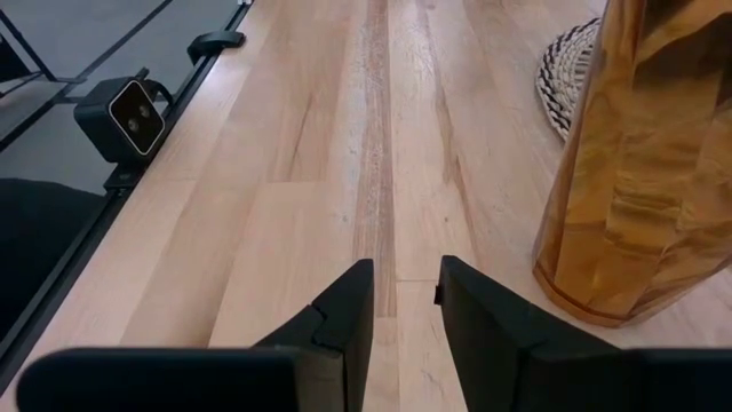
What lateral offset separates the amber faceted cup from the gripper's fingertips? right: 91 mm
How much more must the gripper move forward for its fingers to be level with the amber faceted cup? 30 mm
